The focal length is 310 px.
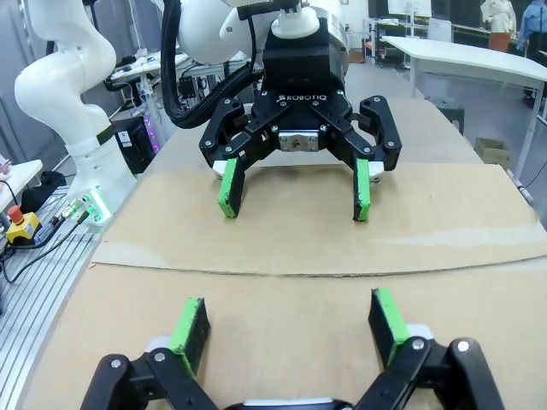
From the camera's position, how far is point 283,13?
0.198 metres

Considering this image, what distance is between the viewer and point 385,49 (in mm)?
4343

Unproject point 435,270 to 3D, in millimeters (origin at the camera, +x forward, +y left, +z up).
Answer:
(150, -88, -32)

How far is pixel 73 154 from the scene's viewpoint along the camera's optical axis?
0.537 metres

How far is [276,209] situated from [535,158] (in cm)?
273.5

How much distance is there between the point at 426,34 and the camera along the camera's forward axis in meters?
4.086

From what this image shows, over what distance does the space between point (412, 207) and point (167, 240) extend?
16.4 cm

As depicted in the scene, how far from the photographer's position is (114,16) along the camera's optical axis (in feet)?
10.710

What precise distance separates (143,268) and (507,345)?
0.205 m

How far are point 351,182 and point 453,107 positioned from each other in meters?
2.268

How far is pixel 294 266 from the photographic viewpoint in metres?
0.165

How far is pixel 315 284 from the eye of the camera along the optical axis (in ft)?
0.509

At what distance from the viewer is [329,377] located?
117 mm

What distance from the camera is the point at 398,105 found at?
0.644m

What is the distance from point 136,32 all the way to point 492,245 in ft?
16.686

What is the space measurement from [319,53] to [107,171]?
1.772ft

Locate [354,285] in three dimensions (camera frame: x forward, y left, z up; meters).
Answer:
(0.151, -0.041, -0.038)

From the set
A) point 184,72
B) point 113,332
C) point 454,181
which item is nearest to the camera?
point 113,332

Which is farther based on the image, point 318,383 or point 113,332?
point 113,332

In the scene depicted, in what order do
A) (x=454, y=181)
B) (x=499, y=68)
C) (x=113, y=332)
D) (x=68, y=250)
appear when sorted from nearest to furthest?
(x=113, y=332) < (x=454, y=181) < (x=68, y=250) < (x=499, y=68)

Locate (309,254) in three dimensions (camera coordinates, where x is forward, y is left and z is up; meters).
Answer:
(0.172, -0.020, -0.024)

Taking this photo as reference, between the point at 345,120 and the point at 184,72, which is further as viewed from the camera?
the point at 184,72

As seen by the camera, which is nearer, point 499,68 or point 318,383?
point 318,383
